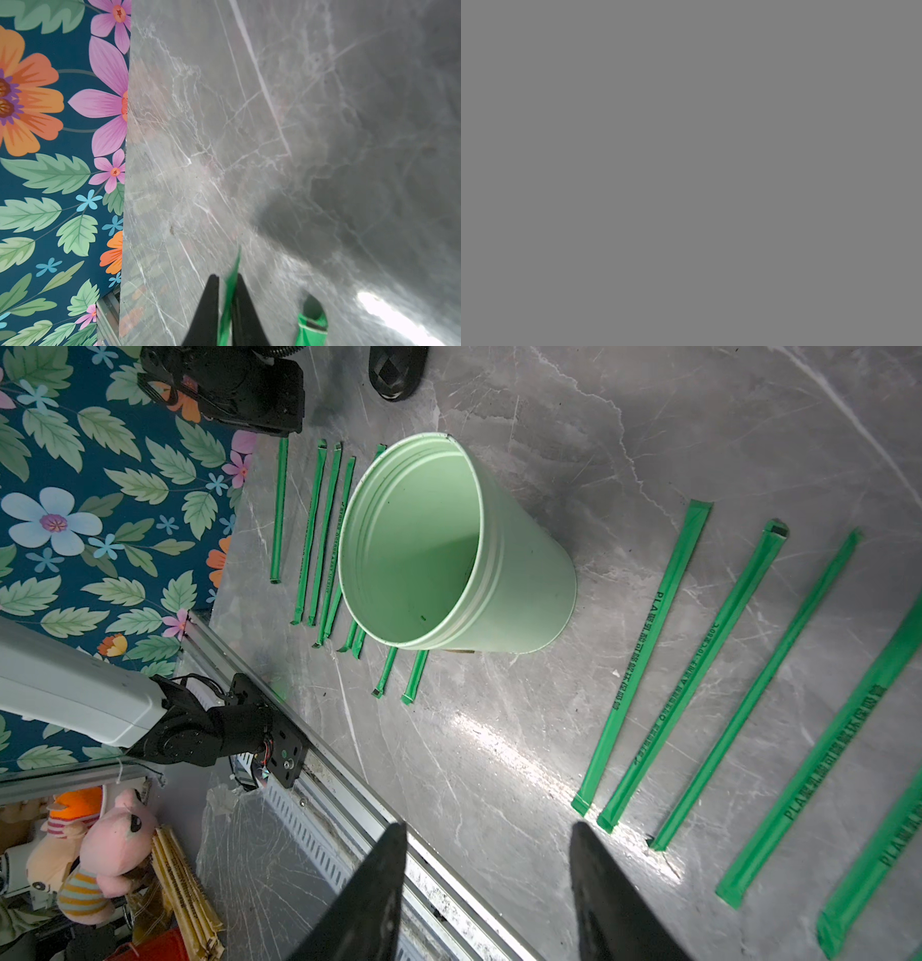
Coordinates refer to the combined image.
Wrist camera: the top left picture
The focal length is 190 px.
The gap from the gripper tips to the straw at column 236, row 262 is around 3 centimetres.
